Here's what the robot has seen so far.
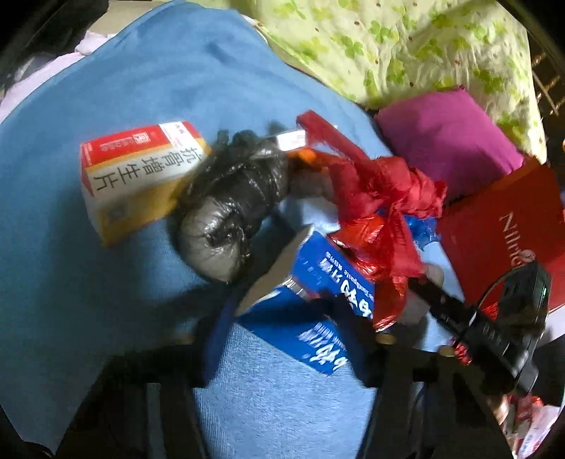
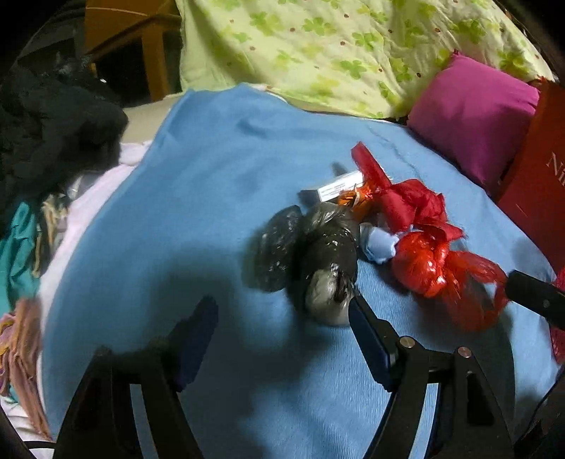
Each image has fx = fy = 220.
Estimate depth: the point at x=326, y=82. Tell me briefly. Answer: The depth of the point at x=326, y=82 is 0.579 metres.
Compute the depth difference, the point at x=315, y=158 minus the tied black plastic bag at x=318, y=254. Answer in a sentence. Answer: Taking the tied black plastic bag at x=318, y=254 as the reference, the point at x=315, y=158 is farther away by 0.180 metres.
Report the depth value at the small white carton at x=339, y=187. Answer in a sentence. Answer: The distance between the lens and the small white carton at x=339, y=187 is 0.229 metres.
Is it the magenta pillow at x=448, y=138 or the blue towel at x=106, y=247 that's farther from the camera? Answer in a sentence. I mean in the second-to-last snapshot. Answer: Given the magenta pillow at x=448, y=138 and the blue towel at x=106, y=247, the farther one from the lens is the magenta pillow.
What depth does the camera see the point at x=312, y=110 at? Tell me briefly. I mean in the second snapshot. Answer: The point at x=312, y=110 is at a depth of 0.567 metres.
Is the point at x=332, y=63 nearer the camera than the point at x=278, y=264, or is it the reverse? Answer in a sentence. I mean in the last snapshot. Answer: Between the point at x=278, y=264 and the point at x=332, y=63, the nearer to the camera turns out to be the point at x=278, y=264.
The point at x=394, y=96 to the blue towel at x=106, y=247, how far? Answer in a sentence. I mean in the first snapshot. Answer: The blue towel at x=106, y=247 lies at a distance from the point at x=394, y=96 of about 0.899 metres.
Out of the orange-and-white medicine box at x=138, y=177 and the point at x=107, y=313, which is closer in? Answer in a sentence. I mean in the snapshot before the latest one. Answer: Checking the orange-and-white medicine box at x=138, y=177 against the point at x=107, y=313, the one with less depth is the point at x=107, y=313.
